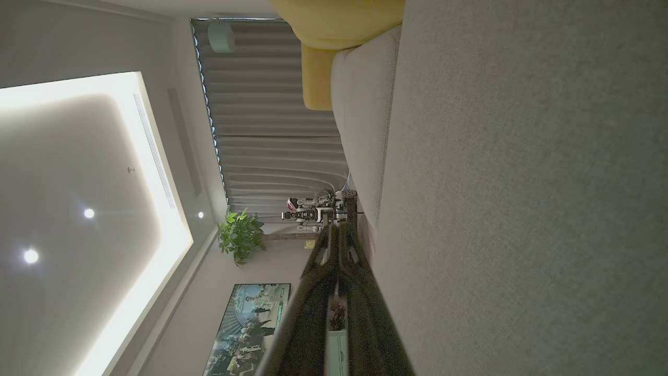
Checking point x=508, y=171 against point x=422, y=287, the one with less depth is point x=508, y=171.
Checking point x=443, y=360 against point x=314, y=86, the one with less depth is point x=443, y=360.
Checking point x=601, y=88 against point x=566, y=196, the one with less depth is point x=601, y=88.
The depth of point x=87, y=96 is 210.7 cm.
